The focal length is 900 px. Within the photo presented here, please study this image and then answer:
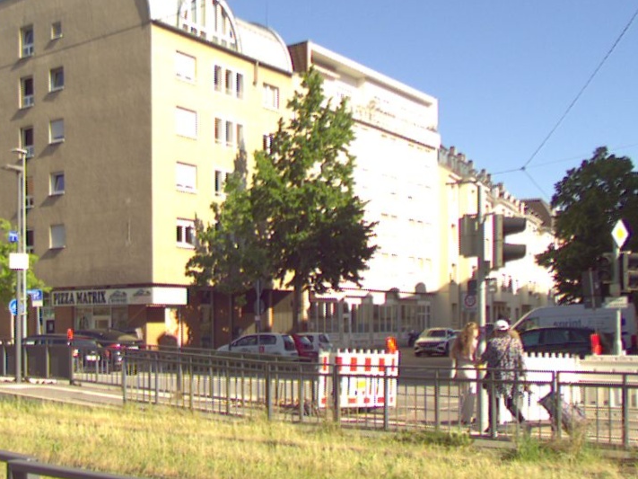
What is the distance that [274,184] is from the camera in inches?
1703

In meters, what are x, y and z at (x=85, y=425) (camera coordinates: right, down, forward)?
(-3.54, 2.77, 13.24)

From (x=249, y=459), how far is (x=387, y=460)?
1527 millimetres

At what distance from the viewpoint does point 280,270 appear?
45.1 metres

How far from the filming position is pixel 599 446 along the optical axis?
35.3ft

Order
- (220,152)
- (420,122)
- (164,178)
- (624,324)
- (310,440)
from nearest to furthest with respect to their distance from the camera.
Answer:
(310,440), (624,324), (164,178), (220,152), (420,122)

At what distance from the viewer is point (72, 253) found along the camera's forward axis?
1765 inches

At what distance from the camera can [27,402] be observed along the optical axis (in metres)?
15.1

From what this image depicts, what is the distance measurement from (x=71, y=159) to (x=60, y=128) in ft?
6.37

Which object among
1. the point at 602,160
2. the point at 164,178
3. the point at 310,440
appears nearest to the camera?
the point at 310,440

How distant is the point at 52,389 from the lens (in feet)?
55.5

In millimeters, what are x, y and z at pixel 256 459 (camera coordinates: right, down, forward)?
(-721, 2453, 10251)

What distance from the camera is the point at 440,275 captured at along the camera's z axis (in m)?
74.3

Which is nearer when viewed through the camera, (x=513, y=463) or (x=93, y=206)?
(x=513, y=463)

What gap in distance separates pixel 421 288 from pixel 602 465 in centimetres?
6150

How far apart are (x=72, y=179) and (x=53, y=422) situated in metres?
33.8

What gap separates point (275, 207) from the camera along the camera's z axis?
1709 inches

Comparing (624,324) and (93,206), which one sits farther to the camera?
(93,206)

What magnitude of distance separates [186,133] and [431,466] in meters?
37.3

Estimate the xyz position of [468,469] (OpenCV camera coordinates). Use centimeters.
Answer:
(148, 229, 957)

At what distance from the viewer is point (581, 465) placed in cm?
1036

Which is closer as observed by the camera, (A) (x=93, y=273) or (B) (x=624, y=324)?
(B) (x=624, y=324)

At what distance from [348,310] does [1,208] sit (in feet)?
82.1
